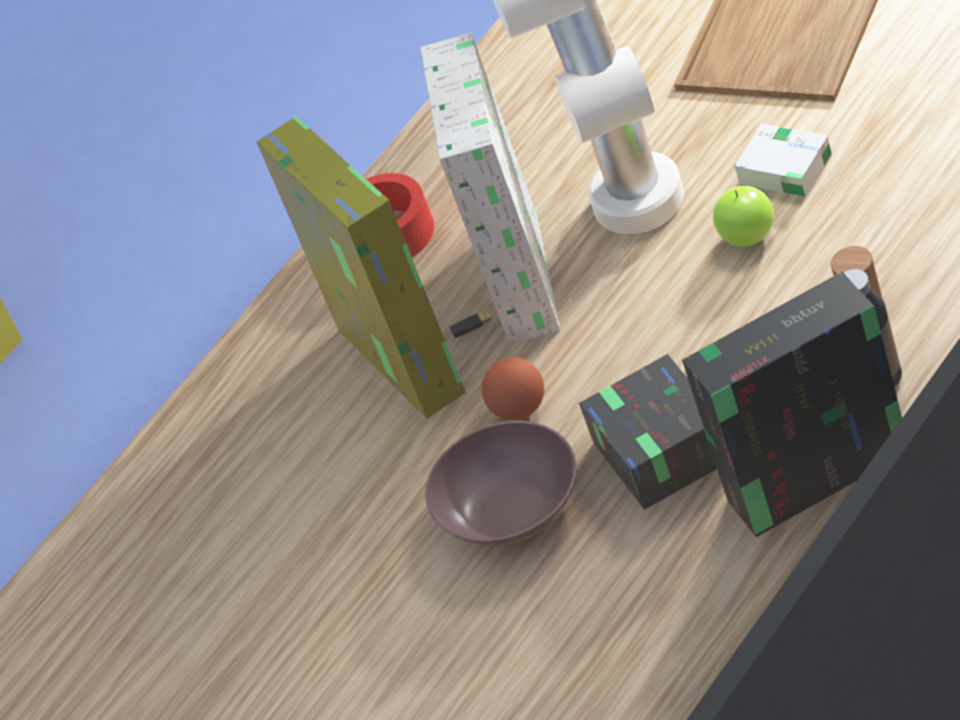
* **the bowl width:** 0.15 m.
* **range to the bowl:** 3.24 m.
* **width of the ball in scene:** 0.06 m.
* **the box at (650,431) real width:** 0.11 m.
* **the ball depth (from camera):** 3.25 m.
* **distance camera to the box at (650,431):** 3.15 m.
